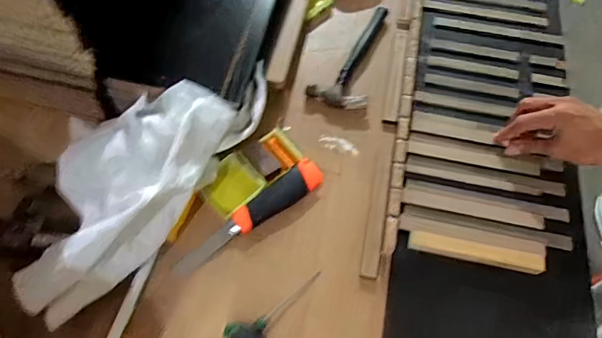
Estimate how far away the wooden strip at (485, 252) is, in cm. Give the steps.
Edge pixels: (408, 239), (545, 265)
Actual size across the view ~ 16.4 cm
Size in pixels = sqrt((545 - 408)**2 + (265 - 239)**2) = 139 px
Focal length ~ 410 px
Depth = focal length * actual size / size in pixels = 410 * 16.4 / 139 = 48.4 cm
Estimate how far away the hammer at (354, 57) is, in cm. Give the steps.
Edge pixels: (388, 8), (309, 97)
Actual size across the view ~ 18.6 cm
Size in pixels = sqrt((388 - 309)**2 + (97 - 8)**2) = 119 px
Depth = focal length * actual size / size in pixels = 410 * 18.6 / 119 = 64.1 cm
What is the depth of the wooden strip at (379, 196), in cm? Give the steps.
Edge pixels: (387, 132), (368, 278)
Actual size across the view ~ 18.9 cm
Size in pixels = sqrt((387 - 368)**2 + (278 - 132)**2) = 147 px
Depth = focal length * actual size / size in pixels = 410 * 18.9 / 147 = 52.7 cm
